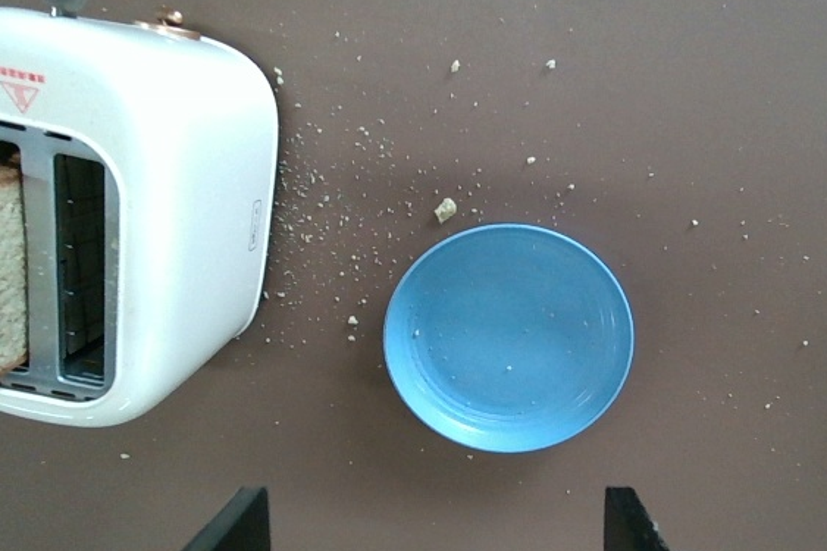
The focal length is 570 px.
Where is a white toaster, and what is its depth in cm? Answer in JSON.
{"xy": [141, 127], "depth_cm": 27.1}
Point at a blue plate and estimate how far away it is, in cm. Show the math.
Position in the image: (510, 322)
Endpoints: (384, 337), (632, 337)
Apparent size = 632 - 384 = 248 px
Real size ≈ 19.5 cm
Depth = focal length × real size / apparent size = 570 × 19.5 / 248 = 44.8 cm
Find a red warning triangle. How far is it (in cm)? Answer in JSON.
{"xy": [21, 94], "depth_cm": 26.3}
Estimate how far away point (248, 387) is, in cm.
49.4
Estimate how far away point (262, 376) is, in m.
0.490
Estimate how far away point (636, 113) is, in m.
0.413
